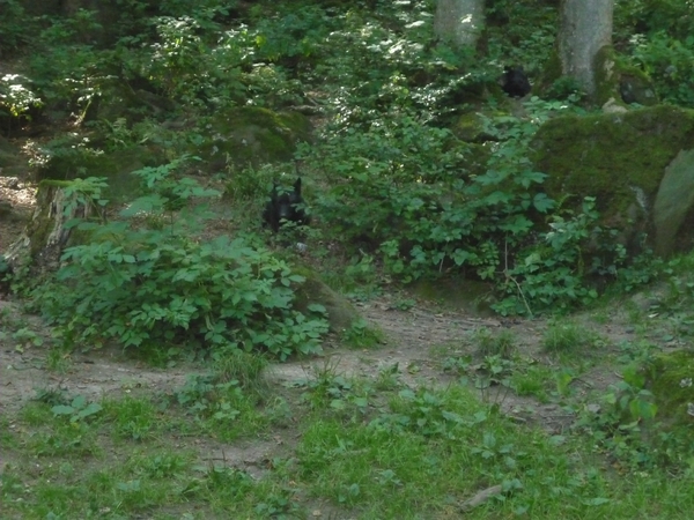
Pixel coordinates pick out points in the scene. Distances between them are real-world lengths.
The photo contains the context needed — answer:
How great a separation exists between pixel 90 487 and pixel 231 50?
10304mm

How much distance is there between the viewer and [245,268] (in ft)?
26.7

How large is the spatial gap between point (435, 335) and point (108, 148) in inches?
230

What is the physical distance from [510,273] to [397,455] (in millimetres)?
3942

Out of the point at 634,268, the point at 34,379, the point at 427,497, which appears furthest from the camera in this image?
the point at 634,268

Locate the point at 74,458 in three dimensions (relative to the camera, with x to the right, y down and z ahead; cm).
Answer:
(-161, 117, 629)

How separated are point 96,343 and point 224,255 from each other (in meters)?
1.15

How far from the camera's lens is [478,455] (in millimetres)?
6344

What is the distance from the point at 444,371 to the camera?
25.9 ft

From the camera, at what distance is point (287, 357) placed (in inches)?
311

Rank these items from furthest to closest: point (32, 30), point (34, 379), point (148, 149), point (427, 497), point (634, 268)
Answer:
point (32, 30) → point (148, 149) → point (634, 268) → point (34, 379) → point (427, 497)

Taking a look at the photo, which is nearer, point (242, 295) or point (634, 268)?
point (242, 295)

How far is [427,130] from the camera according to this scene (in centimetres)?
1182

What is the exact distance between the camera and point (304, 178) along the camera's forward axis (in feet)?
40.7

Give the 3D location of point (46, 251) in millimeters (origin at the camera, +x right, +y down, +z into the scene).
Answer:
(-2637, -76, 9344)

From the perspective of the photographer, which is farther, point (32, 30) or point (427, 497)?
point (32, 30)

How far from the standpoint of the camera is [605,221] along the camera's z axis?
33.0 feet

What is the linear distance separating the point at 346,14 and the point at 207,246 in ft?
33.7

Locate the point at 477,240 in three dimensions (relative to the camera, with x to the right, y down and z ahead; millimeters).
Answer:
(1269, -186, 10375)

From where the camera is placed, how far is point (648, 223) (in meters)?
10.1

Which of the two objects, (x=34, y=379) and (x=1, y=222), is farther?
(x=1, y=222)

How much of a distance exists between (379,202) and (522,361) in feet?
10.5

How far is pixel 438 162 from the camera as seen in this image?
11297 millimetres
